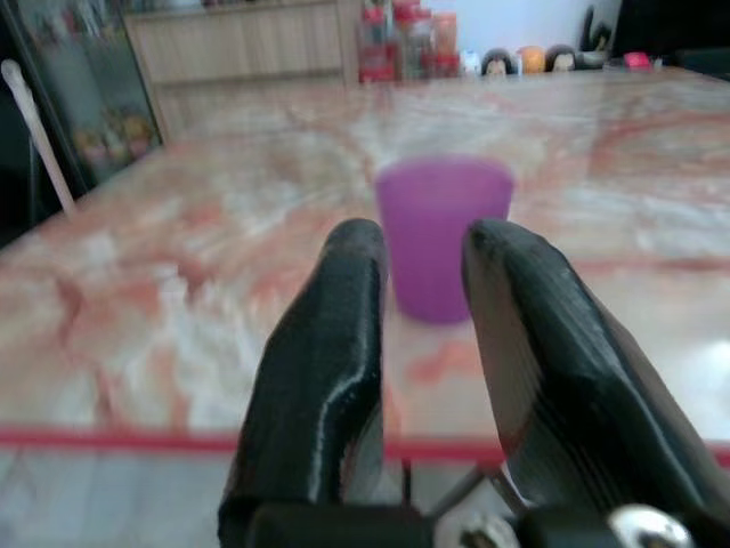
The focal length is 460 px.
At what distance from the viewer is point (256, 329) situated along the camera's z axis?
258 mm

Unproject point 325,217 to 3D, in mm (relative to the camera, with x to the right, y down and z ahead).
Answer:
(-32, -45, 387)

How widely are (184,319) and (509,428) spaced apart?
0.780 ft

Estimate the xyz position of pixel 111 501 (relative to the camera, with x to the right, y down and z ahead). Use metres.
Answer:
(-0.457, 0.414, 0.844)

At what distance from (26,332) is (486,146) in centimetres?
43.6

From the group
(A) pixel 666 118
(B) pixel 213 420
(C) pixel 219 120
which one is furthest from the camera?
(C) pixel 219 120

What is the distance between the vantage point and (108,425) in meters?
0.209

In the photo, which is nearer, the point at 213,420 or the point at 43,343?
the point at 213,420

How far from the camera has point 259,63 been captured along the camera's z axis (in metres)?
1.110

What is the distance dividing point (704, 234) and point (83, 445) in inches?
14.74

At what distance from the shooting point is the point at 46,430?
0.212m

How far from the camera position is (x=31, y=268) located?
35.3cm

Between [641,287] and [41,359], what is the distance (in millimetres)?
334

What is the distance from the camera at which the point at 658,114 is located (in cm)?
55.2

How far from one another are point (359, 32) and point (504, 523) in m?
1.389

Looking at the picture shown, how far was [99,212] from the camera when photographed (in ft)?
1.454

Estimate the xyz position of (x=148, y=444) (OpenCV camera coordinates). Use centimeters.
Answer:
(-9.3, 7.5, 20.2)

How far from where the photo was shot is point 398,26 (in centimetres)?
129.0

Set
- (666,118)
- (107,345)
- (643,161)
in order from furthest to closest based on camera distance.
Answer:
(666,118), (643,161), (107,345)

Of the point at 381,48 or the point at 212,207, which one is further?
the point at 381,48

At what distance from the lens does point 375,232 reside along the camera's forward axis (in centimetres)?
9.1

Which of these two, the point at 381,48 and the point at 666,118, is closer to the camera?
the point at 666,118

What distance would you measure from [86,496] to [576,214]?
0.956 metres
